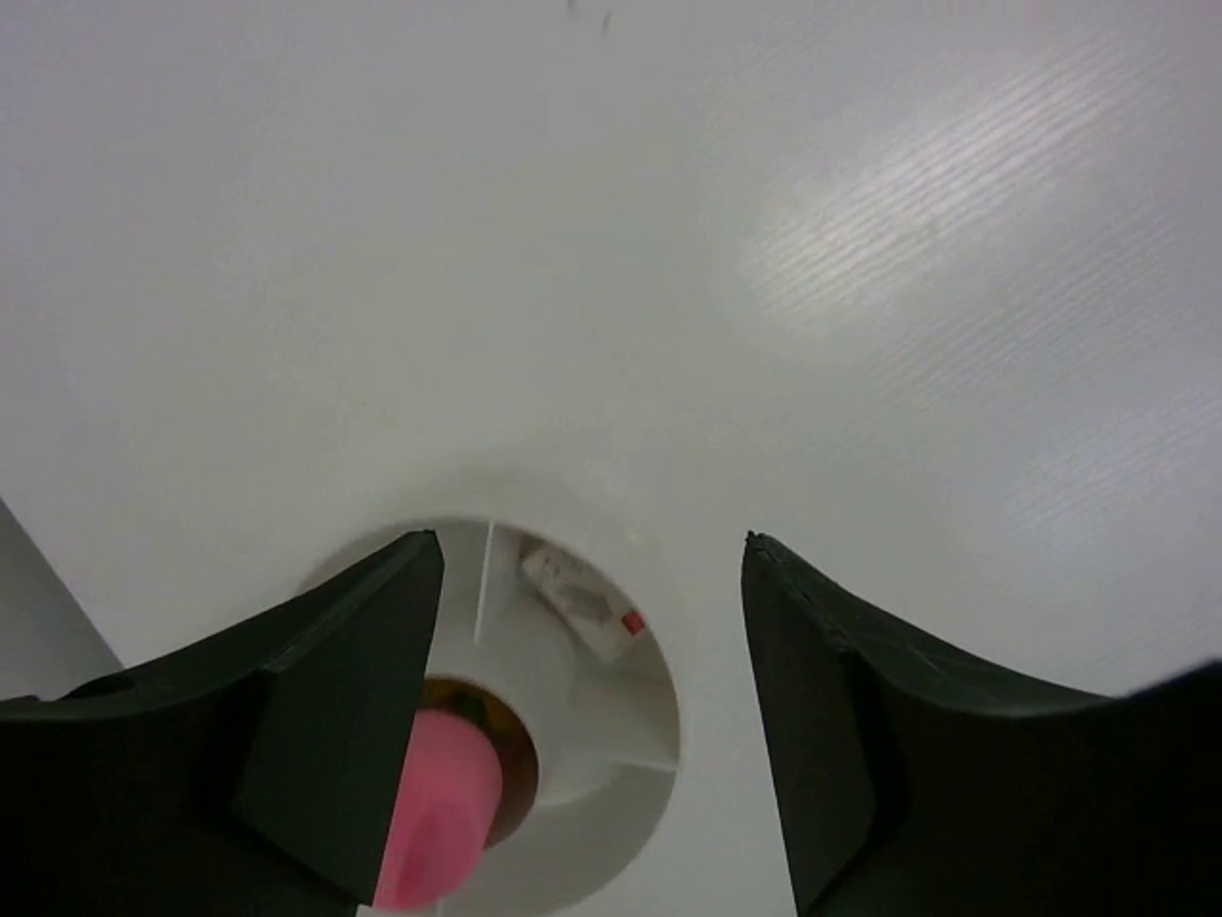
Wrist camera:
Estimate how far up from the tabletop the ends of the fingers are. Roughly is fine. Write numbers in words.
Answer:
Eighteen centimetres.
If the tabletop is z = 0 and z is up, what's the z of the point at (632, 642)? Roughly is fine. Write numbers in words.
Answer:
Four centimetres.
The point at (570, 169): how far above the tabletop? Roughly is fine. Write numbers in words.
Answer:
Zero centimetres.
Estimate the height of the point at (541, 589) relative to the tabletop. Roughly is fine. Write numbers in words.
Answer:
Four centimetres.
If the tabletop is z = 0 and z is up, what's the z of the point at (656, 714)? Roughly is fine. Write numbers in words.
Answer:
Seven centimetres.
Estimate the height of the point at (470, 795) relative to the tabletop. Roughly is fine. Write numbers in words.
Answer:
Fourteen centimetres.
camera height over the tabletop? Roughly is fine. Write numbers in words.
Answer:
Thirty-three centimetres.
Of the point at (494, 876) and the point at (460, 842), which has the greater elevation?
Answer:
The point at (460, 842).
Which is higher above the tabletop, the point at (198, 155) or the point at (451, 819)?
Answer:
The point at (451, 819).
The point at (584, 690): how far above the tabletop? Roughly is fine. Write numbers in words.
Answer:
Six centimetres.
